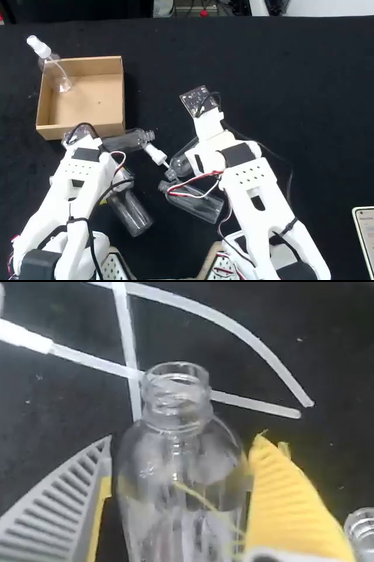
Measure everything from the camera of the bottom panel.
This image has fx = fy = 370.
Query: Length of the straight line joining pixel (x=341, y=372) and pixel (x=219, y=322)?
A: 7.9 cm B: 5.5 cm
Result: B
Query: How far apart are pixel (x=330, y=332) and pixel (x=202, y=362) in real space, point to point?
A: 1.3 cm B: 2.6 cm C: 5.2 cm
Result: C
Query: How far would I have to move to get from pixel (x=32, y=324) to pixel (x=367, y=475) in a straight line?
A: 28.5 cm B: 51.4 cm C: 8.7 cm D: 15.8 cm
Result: D
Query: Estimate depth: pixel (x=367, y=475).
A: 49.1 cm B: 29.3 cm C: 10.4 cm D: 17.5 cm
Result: D
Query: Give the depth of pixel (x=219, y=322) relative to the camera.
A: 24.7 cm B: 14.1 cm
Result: B
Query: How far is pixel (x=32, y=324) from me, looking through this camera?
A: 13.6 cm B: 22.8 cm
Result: A
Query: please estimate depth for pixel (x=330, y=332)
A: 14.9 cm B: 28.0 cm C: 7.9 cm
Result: A
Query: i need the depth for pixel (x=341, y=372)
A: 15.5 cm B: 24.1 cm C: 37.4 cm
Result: A
